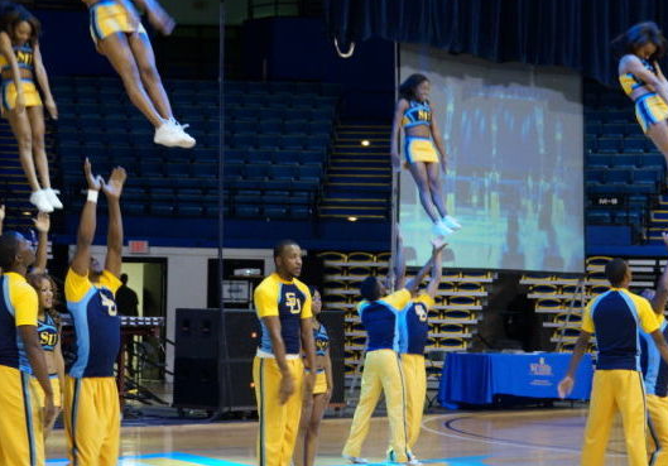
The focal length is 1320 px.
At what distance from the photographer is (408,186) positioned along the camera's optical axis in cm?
1586

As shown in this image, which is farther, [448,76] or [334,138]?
[334,138]

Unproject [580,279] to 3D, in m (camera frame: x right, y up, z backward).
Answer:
(3.79, -0.72, -20.35)

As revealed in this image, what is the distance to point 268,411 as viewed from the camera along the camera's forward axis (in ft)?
28.3

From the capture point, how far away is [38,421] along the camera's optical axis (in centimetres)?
689

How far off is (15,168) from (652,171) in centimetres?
1049

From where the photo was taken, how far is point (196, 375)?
15905 mm

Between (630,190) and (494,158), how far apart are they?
17.2 feet

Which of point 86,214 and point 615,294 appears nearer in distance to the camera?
point 86,214

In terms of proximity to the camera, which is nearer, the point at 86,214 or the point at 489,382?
the point at 86,214

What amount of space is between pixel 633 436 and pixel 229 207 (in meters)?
13.1

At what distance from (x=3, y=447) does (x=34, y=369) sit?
539mm

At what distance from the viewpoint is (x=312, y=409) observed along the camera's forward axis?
10.5 m

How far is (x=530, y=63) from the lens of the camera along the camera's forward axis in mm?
17378

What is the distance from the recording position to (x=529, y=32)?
55.8ft

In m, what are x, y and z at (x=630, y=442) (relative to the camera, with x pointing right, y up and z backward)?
(1.98, -1.40, -8.85)

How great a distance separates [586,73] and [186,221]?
6.97 metres

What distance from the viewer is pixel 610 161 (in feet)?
73.1

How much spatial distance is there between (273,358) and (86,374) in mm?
1833

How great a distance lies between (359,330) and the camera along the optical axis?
70.9ft

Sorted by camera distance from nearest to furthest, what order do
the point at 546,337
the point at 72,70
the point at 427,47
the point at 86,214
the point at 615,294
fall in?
the point at 86,214
the point at 615,294
the point at 427,47
the point at 546,337
the point at 72,70

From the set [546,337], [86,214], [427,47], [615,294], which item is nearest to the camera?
[86,214]

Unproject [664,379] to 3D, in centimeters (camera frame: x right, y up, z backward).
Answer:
(236, -104, -945)
